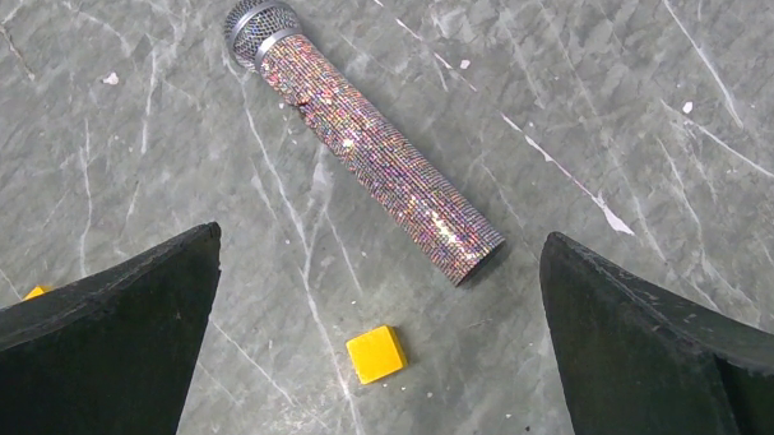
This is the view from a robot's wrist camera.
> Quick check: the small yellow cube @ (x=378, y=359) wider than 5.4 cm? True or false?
false
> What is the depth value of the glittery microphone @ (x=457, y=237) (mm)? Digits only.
298
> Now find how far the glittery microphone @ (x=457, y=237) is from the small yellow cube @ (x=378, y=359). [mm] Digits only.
78
